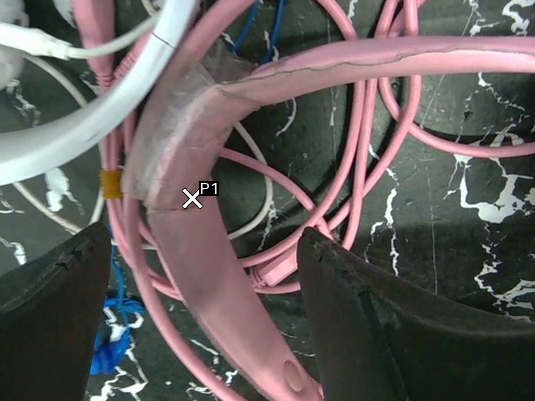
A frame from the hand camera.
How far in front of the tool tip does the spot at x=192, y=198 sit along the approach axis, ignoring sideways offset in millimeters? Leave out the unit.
6
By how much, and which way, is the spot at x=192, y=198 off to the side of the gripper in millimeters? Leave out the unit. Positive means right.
-3
